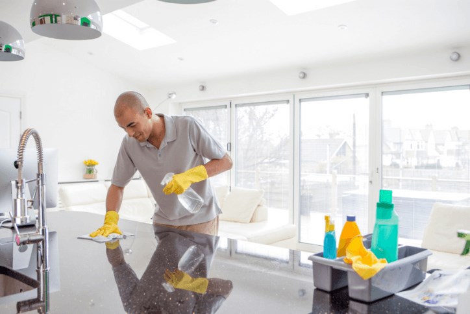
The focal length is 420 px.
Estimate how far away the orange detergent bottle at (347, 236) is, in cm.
106.3
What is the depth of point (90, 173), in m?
6.262
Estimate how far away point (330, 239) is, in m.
1.057
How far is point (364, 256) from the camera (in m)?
0.950
